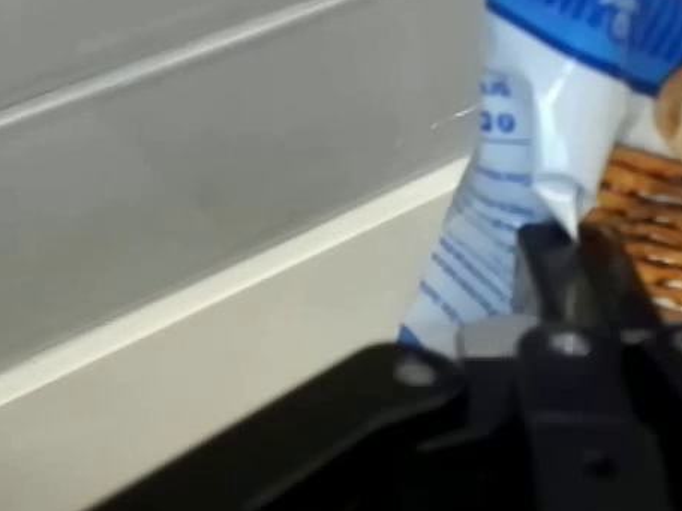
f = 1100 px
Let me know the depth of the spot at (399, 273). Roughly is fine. approx. 520 millimeters
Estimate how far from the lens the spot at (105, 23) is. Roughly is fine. approx. 410 millimeters
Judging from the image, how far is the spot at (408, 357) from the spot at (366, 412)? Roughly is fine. approx. 11 millimeters
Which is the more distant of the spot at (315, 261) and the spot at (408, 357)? the spot at (315, 261)
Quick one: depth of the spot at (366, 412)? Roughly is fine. approx. 113 millimeters
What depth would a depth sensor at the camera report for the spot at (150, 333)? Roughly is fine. approx. 462 millimeters
